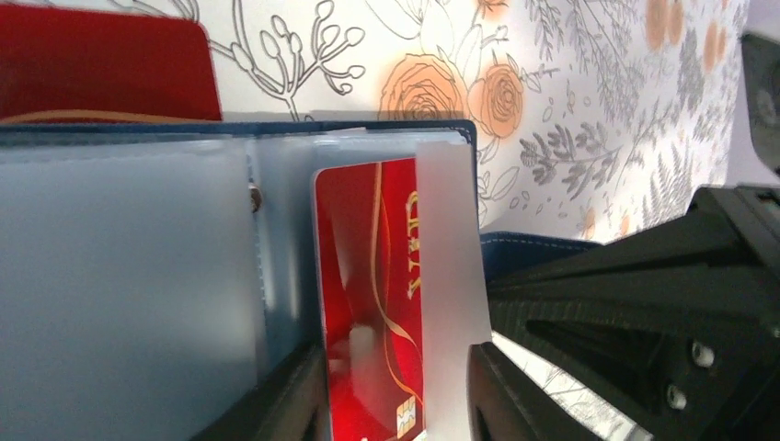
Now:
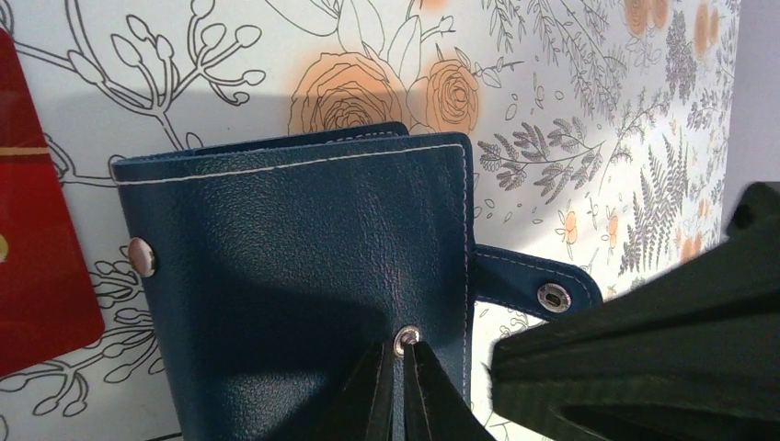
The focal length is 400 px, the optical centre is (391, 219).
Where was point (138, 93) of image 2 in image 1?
[275, 80]
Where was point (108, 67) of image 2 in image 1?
[256, 57]
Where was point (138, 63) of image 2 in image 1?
[277, 55]
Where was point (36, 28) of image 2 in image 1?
[212, 23]
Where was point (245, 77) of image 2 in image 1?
[350, 71]
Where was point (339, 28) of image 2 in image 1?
[421, 32]
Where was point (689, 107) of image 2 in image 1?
[695, 120]
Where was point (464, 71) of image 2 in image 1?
[512, 75]
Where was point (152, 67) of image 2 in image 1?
[286, 59]
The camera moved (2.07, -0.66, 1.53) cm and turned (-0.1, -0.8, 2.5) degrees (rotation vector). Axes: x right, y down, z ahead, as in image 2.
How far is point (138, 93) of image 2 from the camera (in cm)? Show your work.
In image 1: (275, 80)
Lens distortion: small
With the camera's turn undone = (275, 80) rotated by (0.1, 0.8, -2.5) degrees = (275, 85)
Parallax in x = 275 - 138 = 137 px
Pixels from centre = 275 - 391 = -116 px
Depth = (focal length * move right - pixels from centre * move ahead) / parallax = (400 * 2.07 - (-116) * 1.53) / 137 = (828 - (-177.48)) / 137 = 1005.48 / 137 = 7.3 cm
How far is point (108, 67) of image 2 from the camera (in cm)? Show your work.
In image 1: (256, 57)
Lens distortion: small
With the camera's turn undone = (256, 57) rotated by (0.1, 0.8, -2.5) degrees = (255, 63)
Parallax in x = 255 - 108 = 147 px
Pixels from centre = 255 - 391 = -136 px
Depth = (focal length * move right - pixels from centre * move ahead) / parallax = (400 * 2.07 - (-136) * 1.53) / 147 = (828 - (-208.08)) / 147 = 1036.08 / 147 = 7.0 cm
